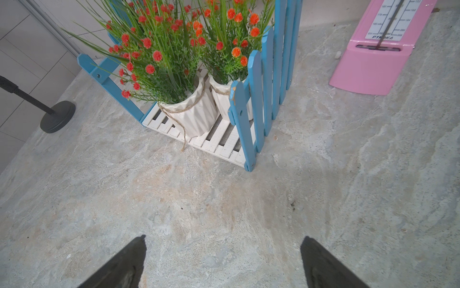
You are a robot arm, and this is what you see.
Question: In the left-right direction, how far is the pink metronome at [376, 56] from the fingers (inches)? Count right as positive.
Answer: 9.1

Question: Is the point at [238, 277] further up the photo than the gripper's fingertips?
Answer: No

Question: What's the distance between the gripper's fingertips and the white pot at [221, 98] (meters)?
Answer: 0.219

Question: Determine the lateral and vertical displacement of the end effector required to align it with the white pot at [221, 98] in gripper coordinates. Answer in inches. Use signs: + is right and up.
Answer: [-0.3, 1.6]

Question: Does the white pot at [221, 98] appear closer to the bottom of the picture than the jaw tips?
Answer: No

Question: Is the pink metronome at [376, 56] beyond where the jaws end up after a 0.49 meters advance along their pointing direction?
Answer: No

